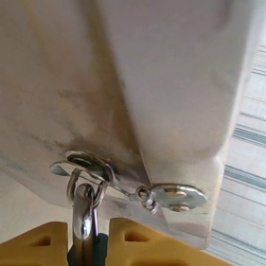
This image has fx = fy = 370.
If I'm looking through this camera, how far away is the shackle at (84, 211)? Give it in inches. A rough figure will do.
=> Around 3 inches.
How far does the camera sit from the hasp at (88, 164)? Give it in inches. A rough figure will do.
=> Around 3 inches.
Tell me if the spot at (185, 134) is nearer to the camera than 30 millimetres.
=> No.
